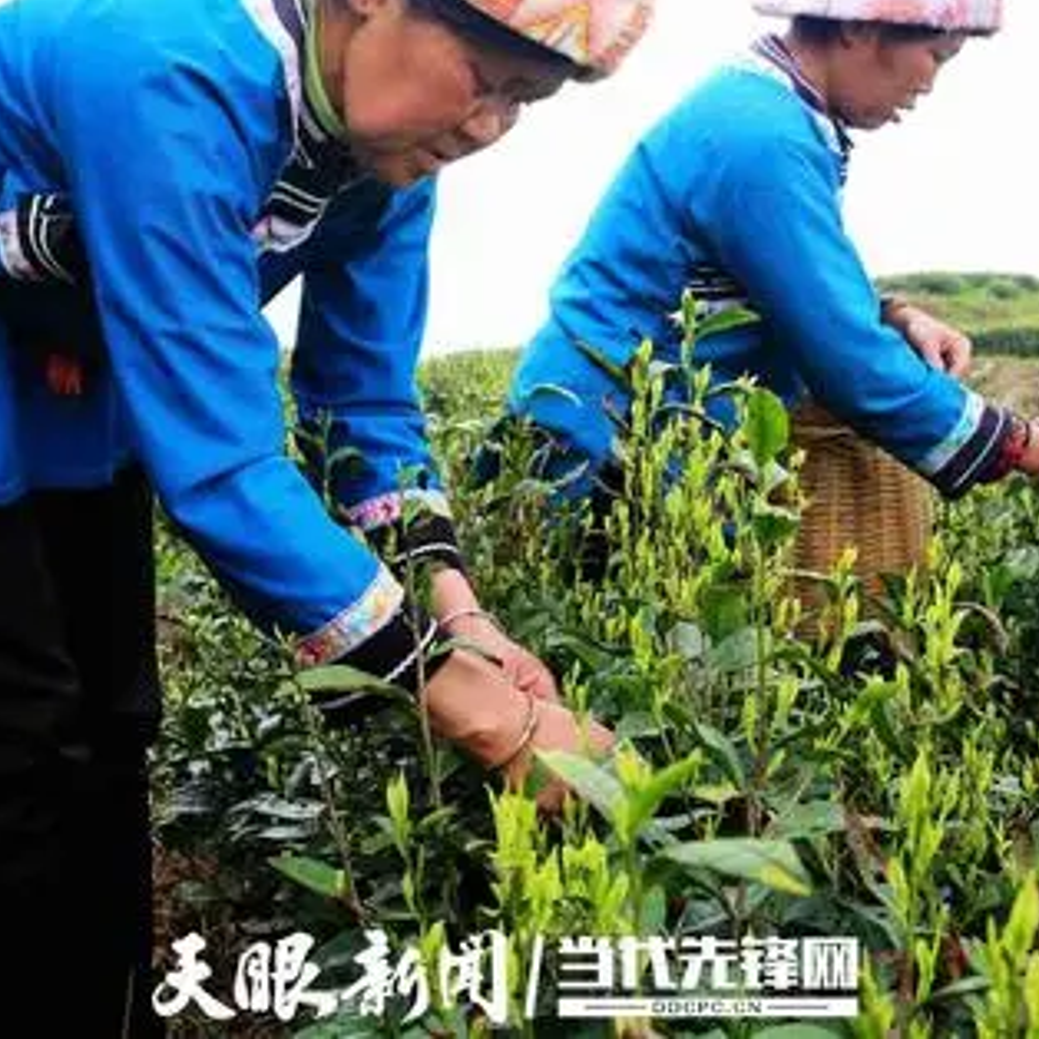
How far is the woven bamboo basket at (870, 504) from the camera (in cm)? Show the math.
Opposite edges: (812, 402), (812, 608)
True size ≈ 35.7 cm
Size in pixels = 608 − 402 = 206 px
Focal length ≈ 1740 px
Distance = focal length × true size / size in pixels = 1740 × 35.7 / 206 = 301.5 cm
